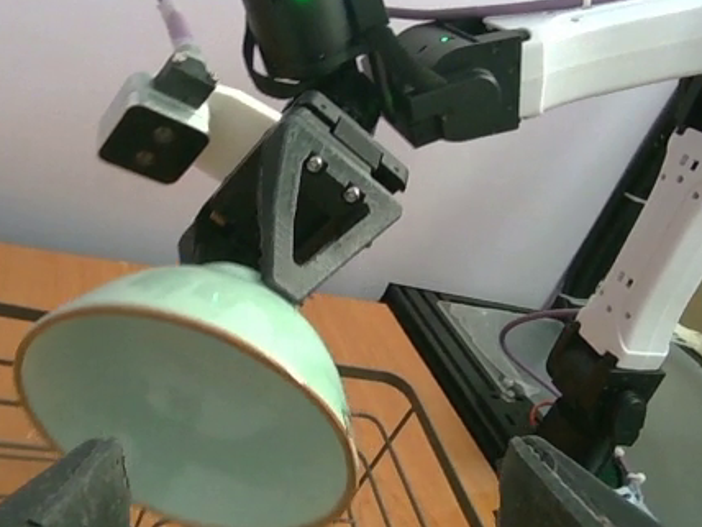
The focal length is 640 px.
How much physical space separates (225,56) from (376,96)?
361 mm

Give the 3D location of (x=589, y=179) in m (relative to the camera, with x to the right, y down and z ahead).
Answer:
(0.315, -0.111, 0.873)

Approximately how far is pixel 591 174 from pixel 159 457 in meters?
0.767

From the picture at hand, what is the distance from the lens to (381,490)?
0.545 metres

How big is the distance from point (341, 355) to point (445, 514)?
0.684ft

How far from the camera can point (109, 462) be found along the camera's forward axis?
0.087 metres

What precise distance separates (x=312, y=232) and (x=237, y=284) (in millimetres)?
71

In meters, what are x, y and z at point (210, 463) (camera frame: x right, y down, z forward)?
(-0.052, 0.074, 0.236)

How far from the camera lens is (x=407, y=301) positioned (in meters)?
0.834

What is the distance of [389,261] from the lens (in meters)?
0.838

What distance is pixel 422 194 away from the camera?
80.3 cm

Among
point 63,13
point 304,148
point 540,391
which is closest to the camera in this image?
point 304,148

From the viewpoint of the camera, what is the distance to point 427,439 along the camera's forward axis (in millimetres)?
636

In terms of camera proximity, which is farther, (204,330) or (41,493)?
(204,330)

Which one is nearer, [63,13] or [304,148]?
[304,148]

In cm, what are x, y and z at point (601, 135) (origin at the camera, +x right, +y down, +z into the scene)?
(32.0, -16.5, 84.5)

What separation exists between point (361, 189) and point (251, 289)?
83 mm

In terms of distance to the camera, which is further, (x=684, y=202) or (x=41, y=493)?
(x=684, y=202)

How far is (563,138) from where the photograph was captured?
82.9 cm

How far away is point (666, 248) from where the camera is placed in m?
0.512

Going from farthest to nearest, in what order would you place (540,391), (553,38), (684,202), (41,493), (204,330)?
(540,391) > (684,202) > (553,38) > (204,330) > (41,493)

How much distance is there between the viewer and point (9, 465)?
1.362ft

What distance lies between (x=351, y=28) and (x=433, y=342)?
0.513 metres
